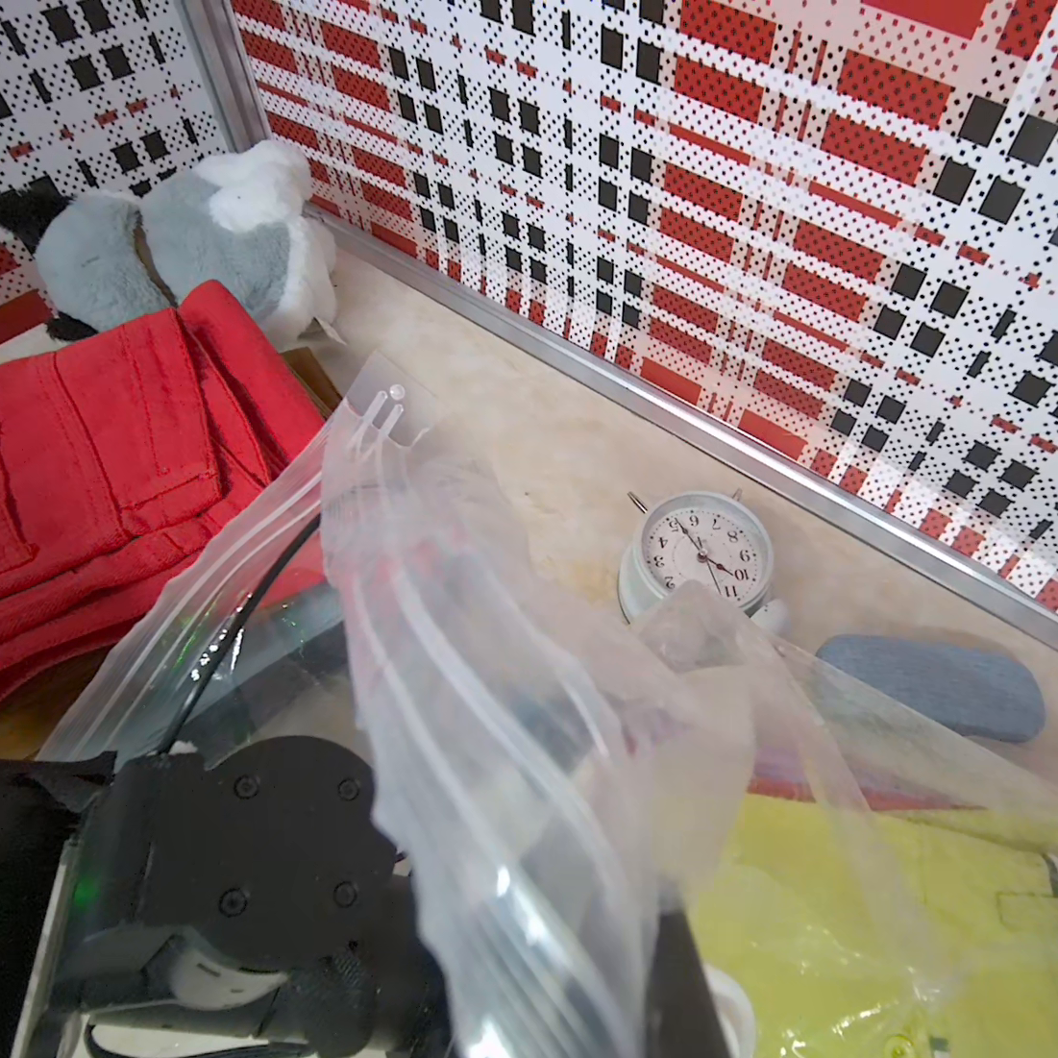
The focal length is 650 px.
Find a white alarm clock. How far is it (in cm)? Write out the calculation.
Pixel: (701, 553)
Edge pixels: (622, 553), (776, 564)
Apparent span = sqrt((776 - 622)**2 + (564 - 553)**2) = 154 px
True span ~ 11.4 cm
Depth = focal length * true span / apparent span = 650 * 11.4 / 154 = 48.1 cm
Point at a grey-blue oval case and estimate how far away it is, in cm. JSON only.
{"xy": [932, 688], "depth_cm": 48.7}
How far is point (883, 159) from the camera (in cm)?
41.6
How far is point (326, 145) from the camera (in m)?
0.687
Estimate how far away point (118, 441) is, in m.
0.391
